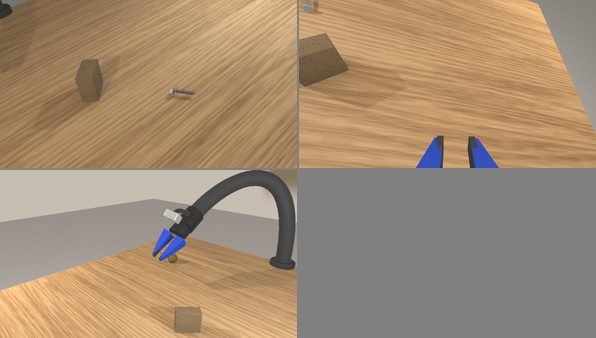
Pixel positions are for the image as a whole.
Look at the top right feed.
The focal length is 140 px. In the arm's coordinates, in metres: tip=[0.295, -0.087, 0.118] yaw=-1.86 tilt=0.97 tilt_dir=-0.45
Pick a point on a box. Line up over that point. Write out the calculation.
Box: at (318, 59)
Going straight down, the gripper lands at: (436, 152)
Error right in the picture ≈ -0.177 m
Error up in the picture ≈ 0.103 m
Picture right, in the arm's axes = (cos(yaw), sin(yaw)) = (cos(-1.86), sin(-1.86)) = (-0.285, -0.958)
Picture up, in the arm's axes = (-sin(yaw), cos(yaw)) = (0.958, -0.285)
Move = error right × picture right + error up × picture up = -0.177 × (-0.285, -0.958) + 0.103 × (0.958, -0.285) = (0.149, 0.140) m
Target = tip + move = (0.295, -0.087) + (0.149, 0.140) = (0.444, 0.053) m
Length of the move = √(0.149² + 0.140²) = 0.204 m
Lined up before the move (within 0.02 m)? 0.204 ≥ 0.02, so no
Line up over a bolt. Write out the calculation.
Bolt: at (308, 7)
Going straight down, the gripper lands at: (436, 152)
Error right in the picture ≈ -0.269 m
Error up in the picture ≈ 0.241 m
Picture right, in the arm's axes = (cos(yaw), sin(yaw)) = (cos(-1.86), sin(-1.86)) = (-0.285, -0.958)
Picture up, in the arm's axes = (-sin(yaw), cos(yaw)) = (0.958, -0.285)
Move = error right × picture right + error up × picture up = -0.269 × (-0.285, -0.958) + 0.241 × (0.958, -0.285) = (0.308, 0.189) m
Target = tip + move = (0.295, -0.087) + (0.308, 0.189) = (0.603, 0.102) m
Length of the move = √(0.308² + 0.189²) = 0.361 m
Lined up before the move (within 0.02 m)? 0.361 ≥ 0.02, so no
